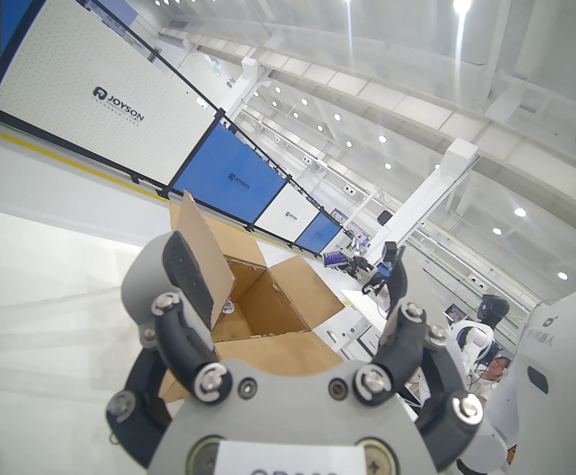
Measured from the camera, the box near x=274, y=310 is 0.61 m away.
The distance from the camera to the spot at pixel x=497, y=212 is 7.69 m.
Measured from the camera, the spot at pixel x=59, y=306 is 0.33 m away.
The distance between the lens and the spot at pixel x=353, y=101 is 8.49 m.
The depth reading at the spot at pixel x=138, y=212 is 1.89 m.
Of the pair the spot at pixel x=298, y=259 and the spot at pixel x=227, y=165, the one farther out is the spot at pixel x=227, y=165.
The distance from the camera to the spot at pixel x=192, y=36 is 8.09 m.
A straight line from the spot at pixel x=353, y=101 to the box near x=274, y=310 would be 10.04 m long.
